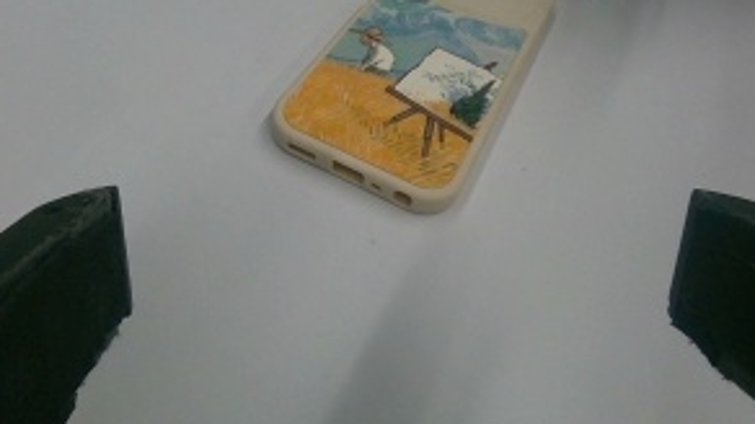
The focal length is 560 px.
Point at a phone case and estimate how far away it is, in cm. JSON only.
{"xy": [389, 112], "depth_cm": 22.8}
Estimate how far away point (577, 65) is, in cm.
27.4
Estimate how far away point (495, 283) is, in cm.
20.0
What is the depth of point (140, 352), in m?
0.175
